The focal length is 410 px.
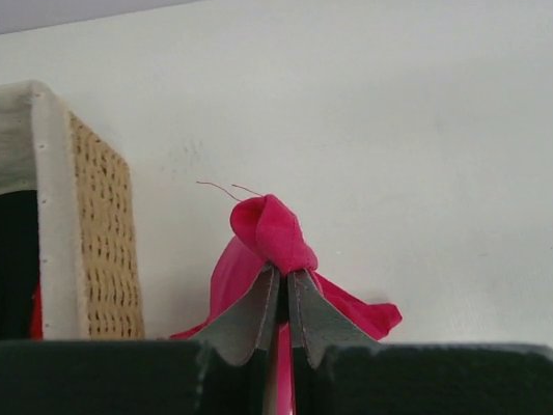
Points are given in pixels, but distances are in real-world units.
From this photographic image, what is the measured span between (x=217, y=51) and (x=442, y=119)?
0.32 meters

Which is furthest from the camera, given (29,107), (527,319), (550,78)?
(550,78)

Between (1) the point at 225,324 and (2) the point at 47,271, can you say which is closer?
(1) the point at 225,324

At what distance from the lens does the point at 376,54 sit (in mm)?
556

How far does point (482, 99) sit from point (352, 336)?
0.55 meters

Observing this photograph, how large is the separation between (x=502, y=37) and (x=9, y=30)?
0.69m

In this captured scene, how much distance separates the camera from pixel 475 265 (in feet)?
1.53

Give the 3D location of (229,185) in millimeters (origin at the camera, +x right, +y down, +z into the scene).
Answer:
(-57, -27, 508)

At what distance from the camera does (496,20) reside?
56.8cm

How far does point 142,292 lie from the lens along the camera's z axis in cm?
47.1

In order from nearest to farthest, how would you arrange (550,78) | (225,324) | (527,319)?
(225,324) < (527,319) < (550,78)

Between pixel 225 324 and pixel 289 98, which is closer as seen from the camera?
pixel 225 324

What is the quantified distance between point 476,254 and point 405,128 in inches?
7.13

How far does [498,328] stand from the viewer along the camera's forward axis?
1.463 ft

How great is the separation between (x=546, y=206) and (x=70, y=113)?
539 millimetres

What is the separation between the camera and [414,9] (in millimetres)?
576

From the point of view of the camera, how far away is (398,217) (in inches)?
19.22

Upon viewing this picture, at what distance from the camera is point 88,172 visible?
1.328ft

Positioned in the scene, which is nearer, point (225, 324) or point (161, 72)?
point (225, 324)

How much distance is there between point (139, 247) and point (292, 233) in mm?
381

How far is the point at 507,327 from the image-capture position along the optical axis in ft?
1.46

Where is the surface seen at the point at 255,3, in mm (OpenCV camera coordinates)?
(-29, -289, 585)

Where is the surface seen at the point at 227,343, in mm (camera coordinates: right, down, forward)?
(-9, 25, 75)
